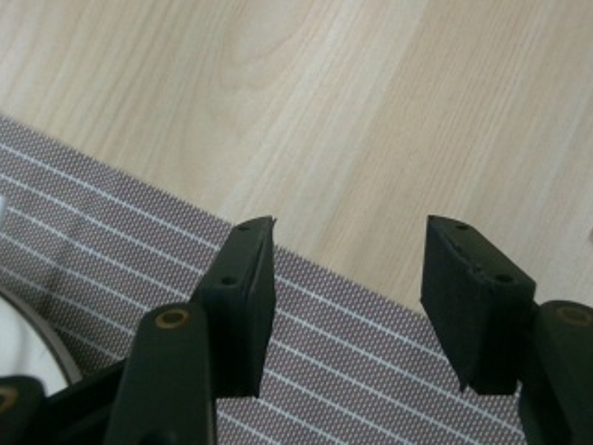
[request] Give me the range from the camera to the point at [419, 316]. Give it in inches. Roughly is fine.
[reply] 7
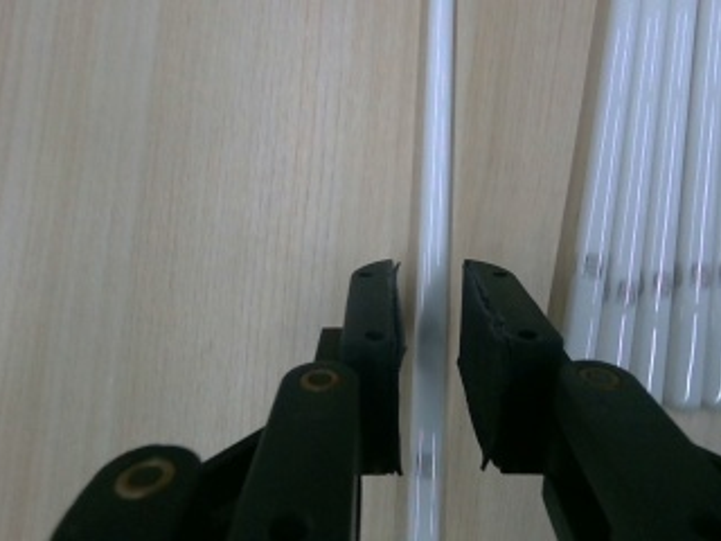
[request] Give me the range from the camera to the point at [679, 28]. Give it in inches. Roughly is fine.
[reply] 4
